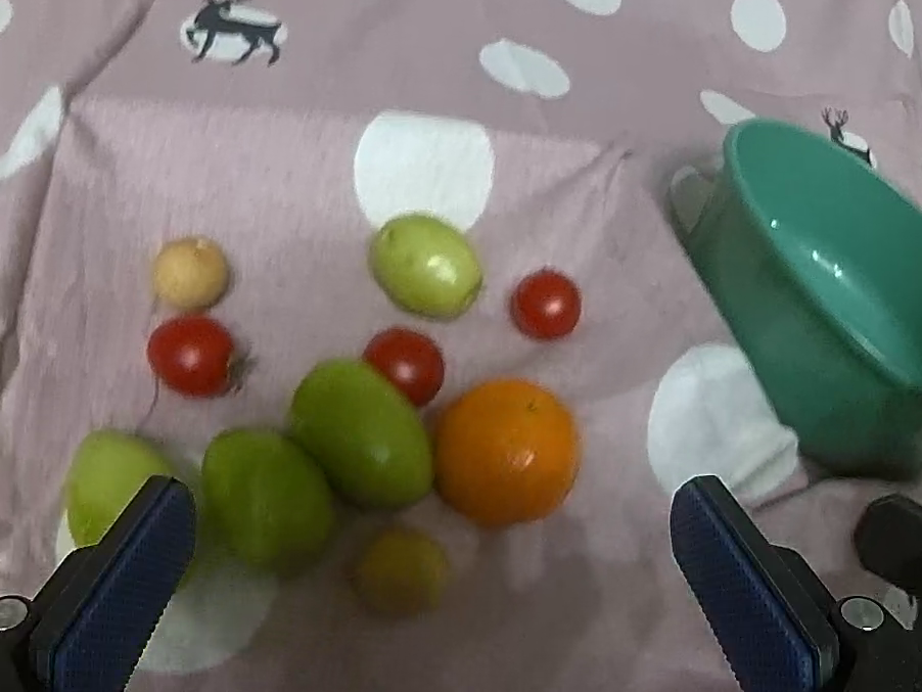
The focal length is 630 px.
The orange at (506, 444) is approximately 4 centimetres in width.
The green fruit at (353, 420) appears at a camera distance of 17 centimetres.
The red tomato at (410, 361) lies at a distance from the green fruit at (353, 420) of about 4 centimetres.
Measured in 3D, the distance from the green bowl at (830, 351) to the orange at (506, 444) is 13 centimetres.
